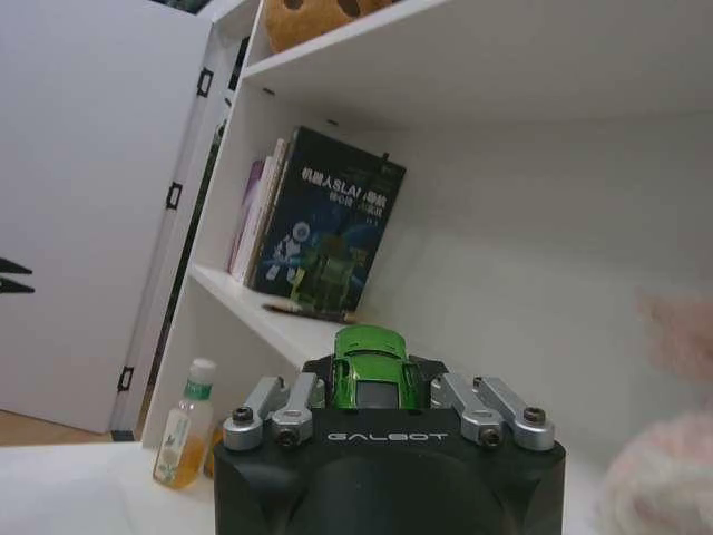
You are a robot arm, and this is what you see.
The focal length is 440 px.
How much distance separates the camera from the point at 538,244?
In camera coordinates, the point at 538,244 has a depth of 508 millimeters.
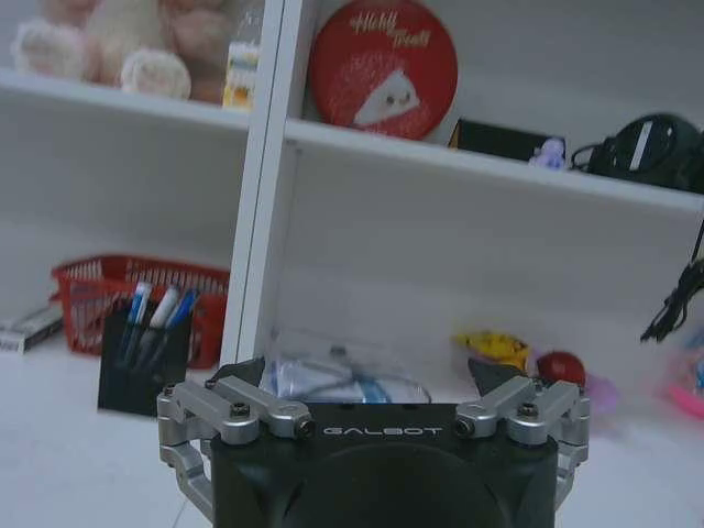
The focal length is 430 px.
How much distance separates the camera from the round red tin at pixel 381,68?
In camera coordinates, the round red tin at pixel 381,68 has a depth of 618 millimeters.
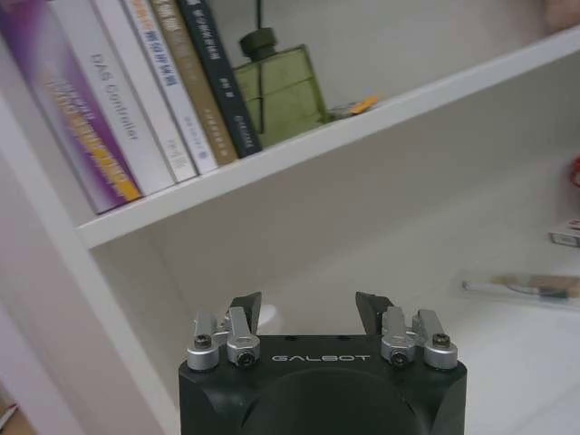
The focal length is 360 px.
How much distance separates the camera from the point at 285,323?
In camera coordinates, the point at 285,323 has a depth of 577 millimeters.
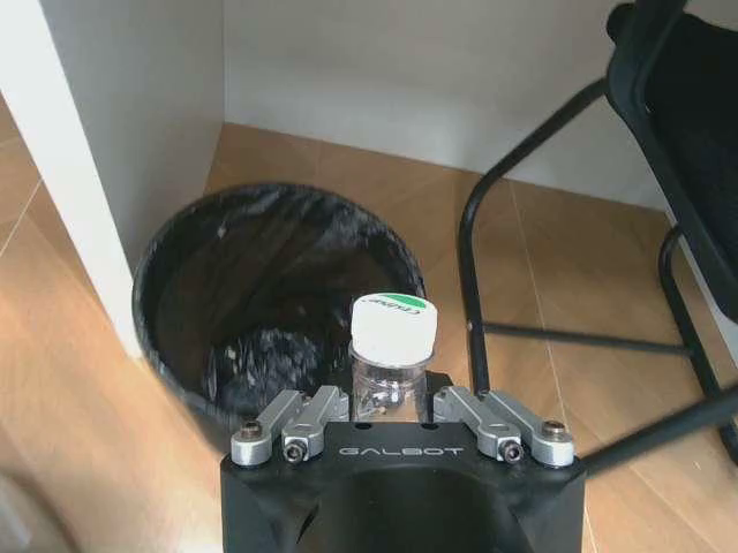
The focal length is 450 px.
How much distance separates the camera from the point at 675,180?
In camera coordinates, the point at 675,180 has a depth of 462 millimeters.
